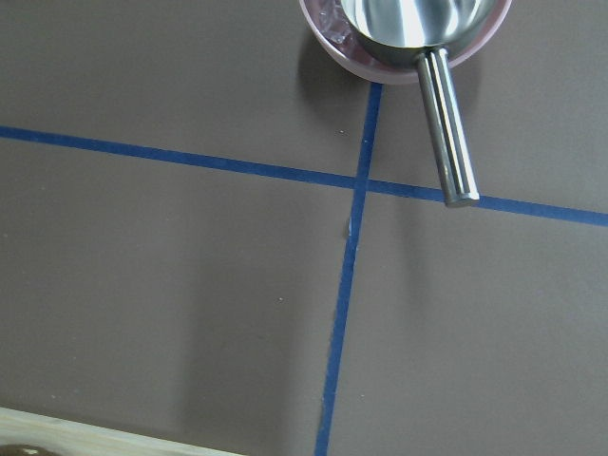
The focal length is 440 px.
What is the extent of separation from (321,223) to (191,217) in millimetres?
110

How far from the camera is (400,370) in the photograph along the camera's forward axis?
0.349m

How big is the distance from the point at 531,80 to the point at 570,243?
0.134 m

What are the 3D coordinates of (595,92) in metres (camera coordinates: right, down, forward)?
(0.231, -0.107, 0.349)

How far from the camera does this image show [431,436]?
1.130 feet

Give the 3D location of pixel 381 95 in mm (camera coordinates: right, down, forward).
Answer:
(63, -108, 363)

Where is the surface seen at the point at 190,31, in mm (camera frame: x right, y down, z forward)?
(-99, -169, 380)

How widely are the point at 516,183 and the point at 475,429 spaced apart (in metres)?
0.196

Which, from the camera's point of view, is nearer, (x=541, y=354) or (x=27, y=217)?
(x=541, y=354)

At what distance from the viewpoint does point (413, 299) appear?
1.154 feet

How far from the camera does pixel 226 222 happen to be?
36.8 centimetres

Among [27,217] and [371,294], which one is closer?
[371,294]

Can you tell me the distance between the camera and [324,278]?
0.359 metres

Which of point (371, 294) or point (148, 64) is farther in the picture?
point (148, 64)

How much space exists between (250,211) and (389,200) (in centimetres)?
11.6

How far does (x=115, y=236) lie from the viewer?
0.376 m

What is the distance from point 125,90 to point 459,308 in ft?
1.099

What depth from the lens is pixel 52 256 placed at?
380mm

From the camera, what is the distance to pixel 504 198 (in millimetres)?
350

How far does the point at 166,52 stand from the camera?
38.1 cm

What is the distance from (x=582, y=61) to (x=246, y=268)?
319 millimetres
